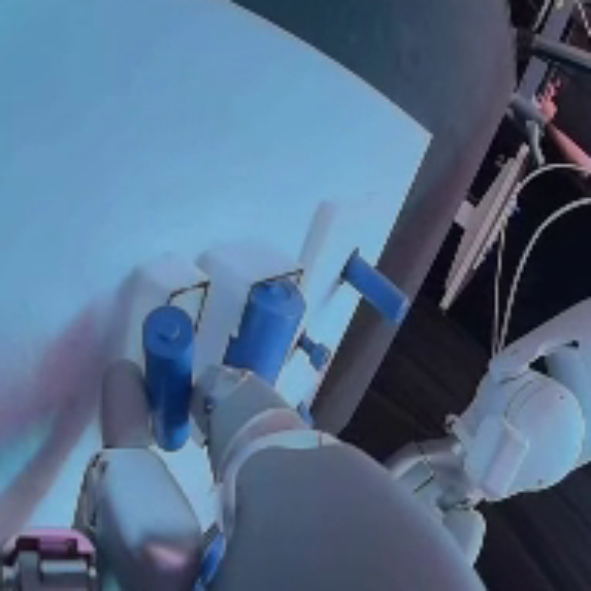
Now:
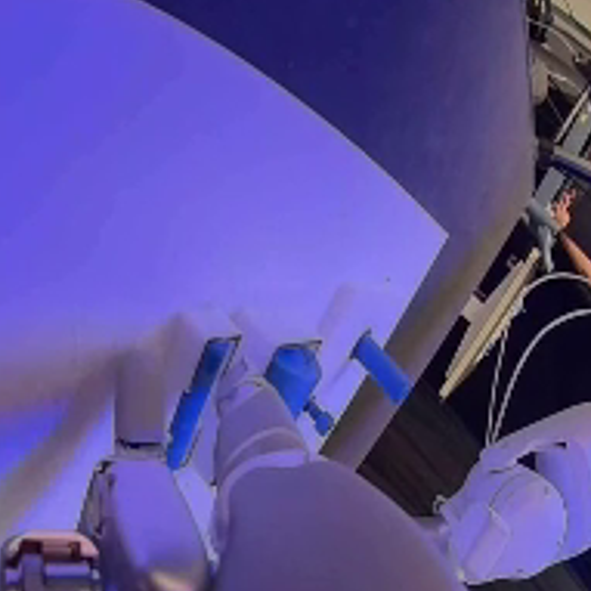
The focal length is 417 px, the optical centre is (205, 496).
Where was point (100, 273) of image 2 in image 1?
[35, 245]
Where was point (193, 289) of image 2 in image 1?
[149, 239]
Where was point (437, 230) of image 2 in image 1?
[420, 131]
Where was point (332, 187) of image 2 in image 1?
[295, 99]
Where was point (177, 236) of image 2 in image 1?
[120, 184]
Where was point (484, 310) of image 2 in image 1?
[477, 214]
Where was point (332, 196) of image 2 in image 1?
[296, 109]
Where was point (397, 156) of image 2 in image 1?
[365, 56]
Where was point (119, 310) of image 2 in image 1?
[65, 280]
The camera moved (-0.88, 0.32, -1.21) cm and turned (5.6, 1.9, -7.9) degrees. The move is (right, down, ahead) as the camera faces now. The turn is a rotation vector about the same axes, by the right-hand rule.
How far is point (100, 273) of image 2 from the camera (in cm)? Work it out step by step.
Same point in image 1: (35, 245)
Lens distortion: too large to triangulate
Estimated depth ≈ 10.1 cm
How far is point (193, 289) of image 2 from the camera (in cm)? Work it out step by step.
Same point in image 1: (149, 239)
Lens distortion: too large to triangulate
Estimated depth ≈ 13.0 cm
